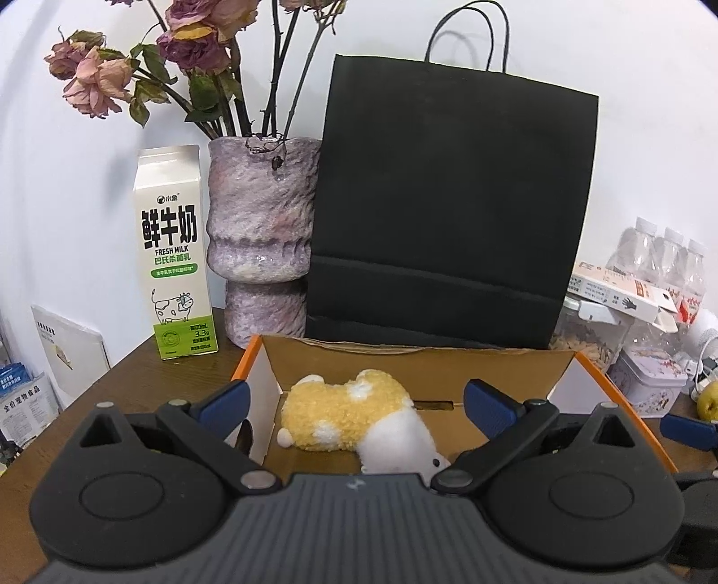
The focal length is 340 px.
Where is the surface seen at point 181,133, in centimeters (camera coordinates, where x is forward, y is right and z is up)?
(40.2, -25.9, 24.5)

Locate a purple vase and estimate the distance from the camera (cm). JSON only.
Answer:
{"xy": [260, 243], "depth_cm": 31.0}

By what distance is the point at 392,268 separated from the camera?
1.012ft

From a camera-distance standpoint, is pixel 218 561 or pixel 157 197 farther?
pixel 157 197

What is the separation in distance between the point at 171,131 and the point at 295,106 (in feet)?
0.693

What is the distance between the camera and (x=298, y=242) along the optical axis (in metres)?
0.331

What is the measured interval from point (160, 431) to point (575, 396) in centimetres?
35.0

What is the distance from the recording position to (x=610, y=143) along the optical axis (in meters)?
0.300

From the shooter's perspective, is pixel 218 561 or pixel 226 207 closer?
pixel 218 561

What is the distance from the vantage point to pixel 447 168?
0.267 metres

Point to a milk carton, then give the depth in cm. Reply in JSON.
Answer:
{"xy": [175, 256], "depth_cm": 30.2}

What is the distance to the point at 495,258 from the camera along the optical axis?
0.930 ft

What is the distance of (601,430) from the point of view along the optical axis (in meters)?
0.073

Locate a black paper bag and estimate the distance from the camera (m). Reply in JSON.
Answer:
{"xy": [449, 216], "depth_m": 0.281}

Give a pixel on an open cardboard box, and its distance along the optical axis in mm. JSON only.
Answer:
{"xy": [404, 360], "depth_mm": 293}

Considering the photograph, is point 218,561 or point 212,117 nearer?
point 218,561

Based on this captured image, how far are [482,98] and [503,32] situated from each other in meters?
0.169

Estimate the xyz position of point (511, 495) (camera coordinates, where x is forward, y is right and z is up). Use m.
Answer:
(0.051, 0.029, -0.037)

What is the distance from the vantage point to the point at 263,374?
272mm

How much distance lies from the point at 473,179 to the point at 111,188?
58.4 cm

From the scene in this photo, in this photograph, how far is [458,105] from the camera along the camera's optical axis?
9.62 inches
